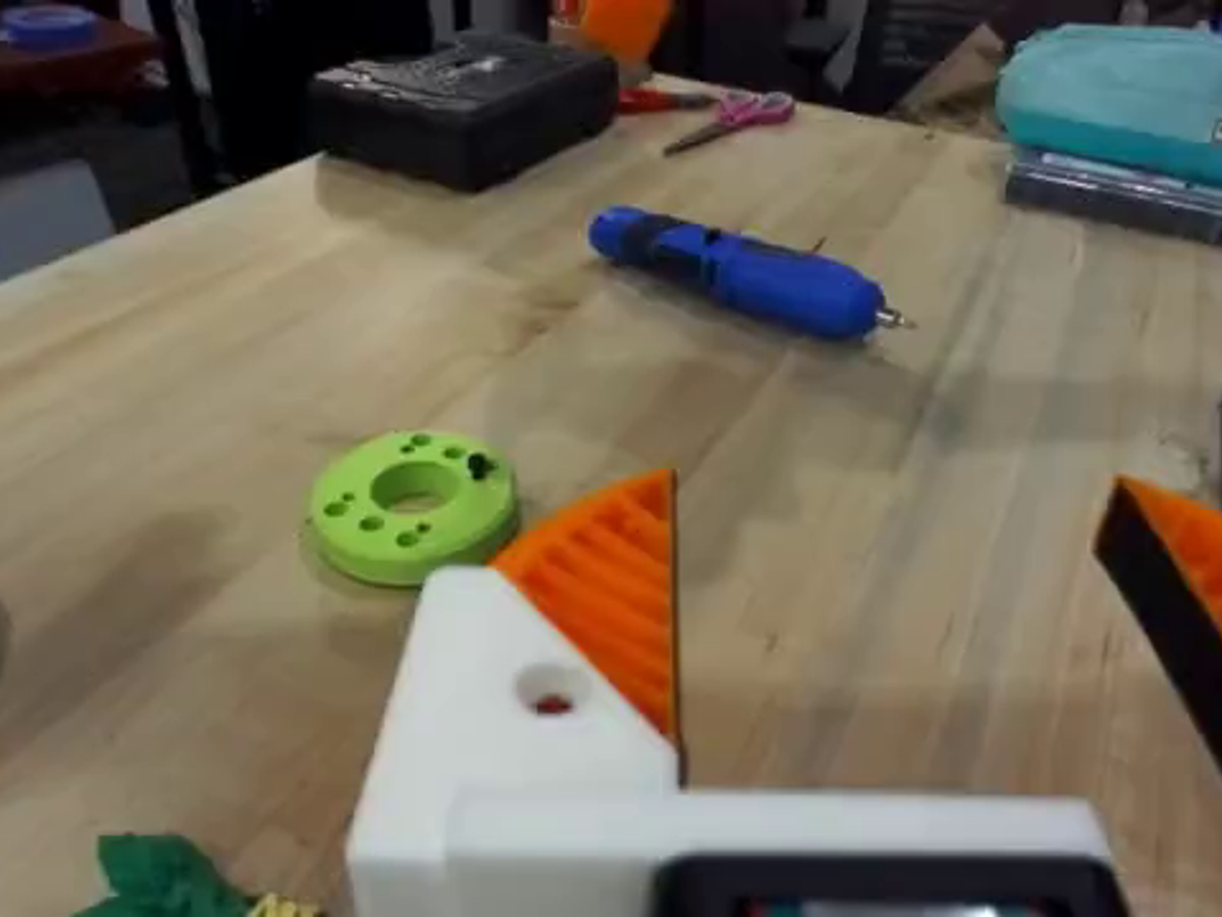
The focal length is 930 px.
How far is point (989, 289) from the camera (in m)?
0.641
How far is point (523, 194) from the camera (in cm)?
73.2
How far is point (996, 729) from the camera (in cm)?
34.8
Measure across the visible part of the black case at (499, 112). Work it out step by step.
Actual size ≈ 26.5 cm
Endpoints: (309, 112), (614, 112)
Apparent size = 614 - 309 = 305 px
